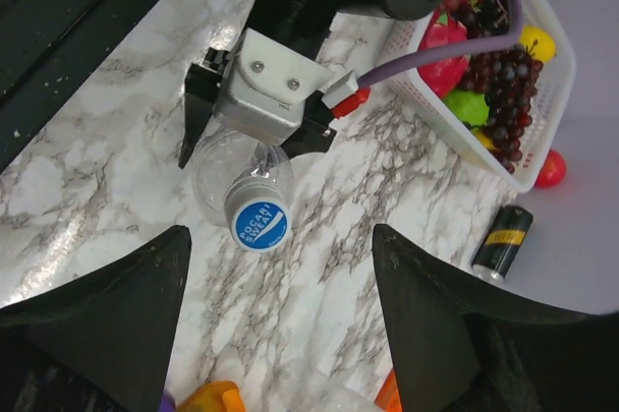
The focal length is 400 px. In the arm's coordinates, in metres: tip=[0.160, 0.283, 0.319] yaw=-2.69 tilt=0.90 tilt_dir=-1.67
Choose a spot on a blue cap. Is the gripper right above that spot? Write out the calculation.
Blue cap: at (257, 224)
Where the gripper would land: (235, 216)
Offset right in the picture ~ 0.009 m
Offset up in the picture ~ -0.004 m
Picture right, in the arm's axes = (cos(yaw), sin(yaw)) = (cos(-2.69), sin(-2.69)) = (-0.900, -0.436)
Picture up, in the arm's axes = (-sin(yaw), cos(yaw)) = (0.436, -0.900)
Move = offset right * picture right + offset up * picture up = 0.009 * (-0.900, -0.436) + (-0.004) * (0.436, -0.900) = (-0.010, 0.000) m
Goal = tip + move = (0.160, 0.283) + (-0.010, 0.000) = (0.150, 0.283) m
Length of the move = sqrt((-0.010)**2 + 0.000**2) = 0.010 m
Lined up (within 0.02 m)? 0.010 < 0.02, so yes
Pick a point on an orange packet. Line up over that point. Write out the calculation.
Orange packet: at (212, 404)
Where the gripper would land: (235, 216)
Offset right in the picture ~ 0.068 m (as if seen from straight overhead; perspective puts the point's pixel left of the landing spot)
Offset up in the picture ~ -0.265 m
Picture right, in the arm's axes = (cos(yaw), sin(yaw)) = (cos(-2.69), sin(-2.69)) = (-0.900, -0.436)
Picture up, in the arm's axes = (-sin(yaw), cos(yaw)) = (0.436, -0.900)
Move = offset right * picture right + offset up * picture up = 0.068 * (-0.900, -0.436) + (-0.265) * (0.436, -0.900) = (-0.177, 0.209) m
Goal = tip + move = (0.160, 0.283) + (-0.177, 0.209) = (-0.017, 0.492) m
Length of the move = sqrt((-0.177)**2 + 0.209**2) = 0.274 m
Lined up already (within 0.02 m)? 0.274 >= 0.02, so no
